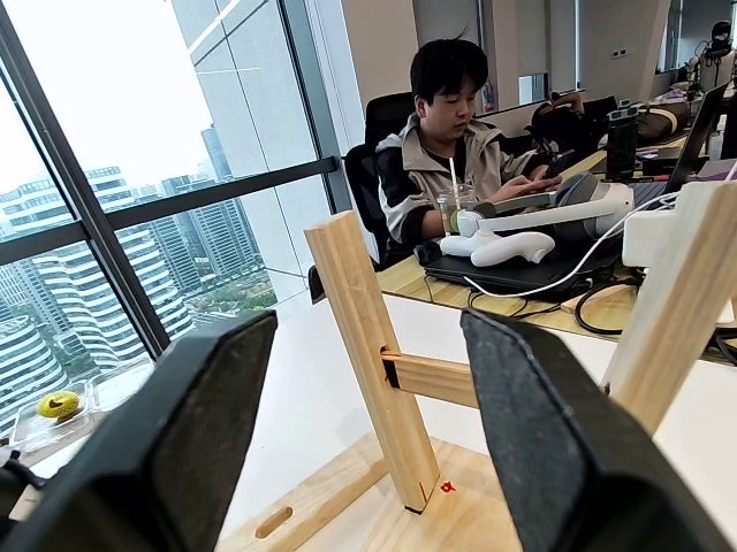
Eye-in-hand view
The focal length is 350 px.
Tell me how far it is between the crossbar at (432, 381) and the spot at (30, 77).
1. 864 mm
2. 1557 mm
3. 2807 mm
2.
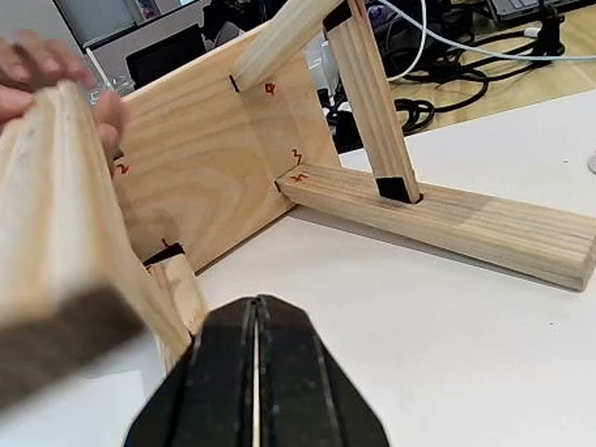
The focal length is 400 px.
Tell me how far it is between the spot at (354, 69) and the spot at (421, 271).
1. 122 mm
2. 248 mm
1.
